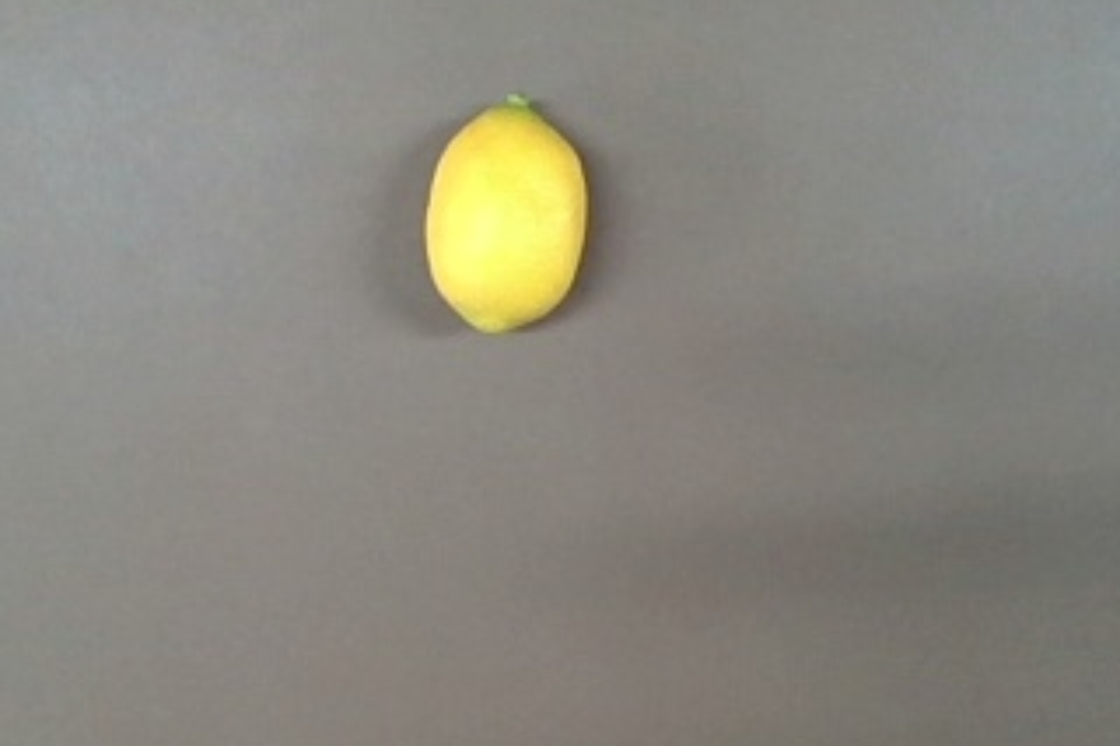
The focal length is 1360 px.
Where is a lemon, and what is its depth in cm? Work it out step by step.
Pixel: (512, 222)
Edge pixels: (507, 99), (507, 330)
Apparent size = 330 - 99 = 231 px
Real size ≈ 9.1 cm
Distance = focal length · real size / apparent size = 1360 · 9.1 / 231 = 53.6 cm
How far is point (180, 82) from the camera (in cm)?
56.7
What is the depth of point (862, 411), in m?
0.584
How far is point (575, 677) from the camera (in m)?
0.603
